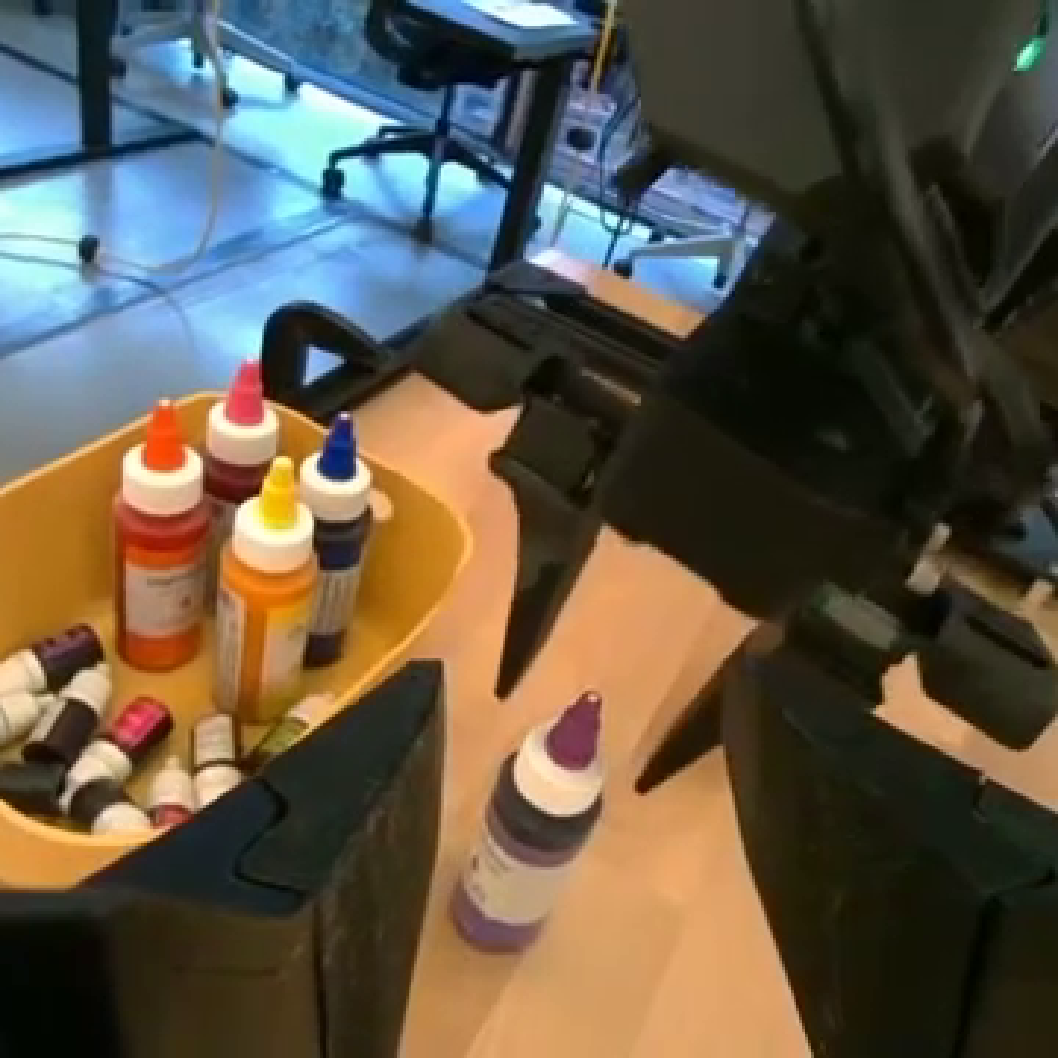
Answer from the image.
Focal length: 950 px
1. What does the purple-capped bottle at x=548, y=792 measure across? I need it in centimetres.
approx. 3.2 centimetres
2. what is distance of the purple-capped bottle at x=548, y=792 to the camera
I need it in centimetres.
approx. 28.6 centimetres
